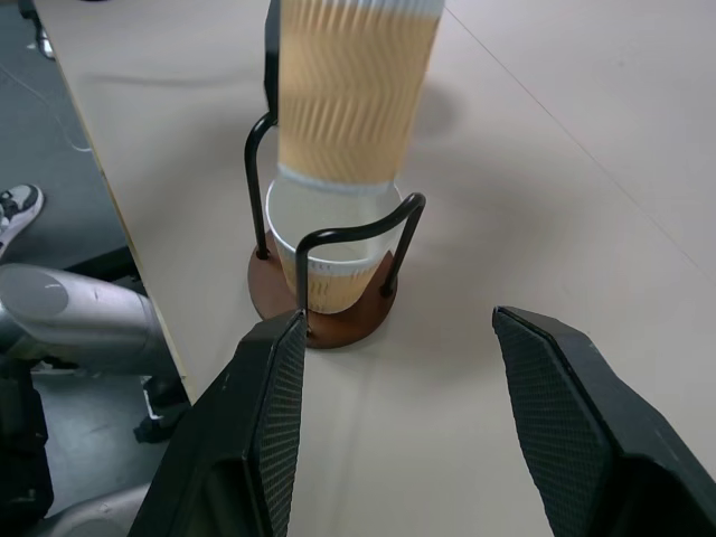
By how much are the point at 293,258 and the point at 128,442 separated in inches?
37.13

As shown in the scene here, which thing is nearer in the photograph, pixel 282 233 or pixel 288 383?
pixel 288 383

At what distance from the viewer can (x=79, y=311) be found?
0.43 metres

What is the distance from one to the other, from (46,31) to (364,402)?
1.479 feet

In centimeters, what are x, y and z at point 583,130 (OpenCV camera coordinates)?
(23.7, -14.2, 44.9)

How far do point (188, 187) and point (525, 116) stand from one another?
0.33m

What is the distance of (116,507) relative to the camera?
1.277 feet

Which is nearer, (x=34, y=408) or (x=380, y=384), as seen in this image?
(x=380, y=384)

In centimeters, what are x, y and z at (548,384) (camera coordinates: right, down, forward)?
(3.5, 2.0, 7.7)

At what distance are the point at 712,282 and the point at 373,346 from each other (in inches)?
12.23

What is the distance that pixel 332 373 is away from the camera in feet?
0.97

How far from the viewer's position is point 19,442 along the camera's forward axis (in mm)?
346

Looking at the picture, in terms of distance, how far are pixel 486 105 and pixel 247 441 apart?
0.46 meters

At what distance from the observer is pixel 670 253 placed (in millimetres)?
389

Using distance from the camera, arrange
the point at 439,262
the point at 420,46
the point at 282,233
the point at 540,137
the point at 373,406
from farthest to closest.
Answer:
the point at 540,137, the point at 439,262, the point at 373,406, the point at 282,233, the point at 420,46

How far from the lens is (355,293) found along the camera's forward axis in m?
0.27

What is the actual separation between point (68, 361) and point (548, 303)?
0.45 meters

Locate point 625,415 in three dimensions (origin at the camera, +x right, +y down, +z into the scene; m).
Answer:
(0.040, 0.021, 0.064)

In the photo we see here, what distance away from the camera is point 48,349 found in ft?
1.32

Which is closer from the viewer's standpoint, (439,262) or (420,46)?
(420,46)

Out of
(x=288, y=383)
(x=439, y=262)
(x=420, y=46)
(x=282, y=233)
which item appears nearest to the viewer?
(x=288, y=383)

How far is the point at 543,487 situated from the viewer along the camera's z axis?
7.9cm

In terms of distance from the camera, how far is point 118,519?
382 millimetres
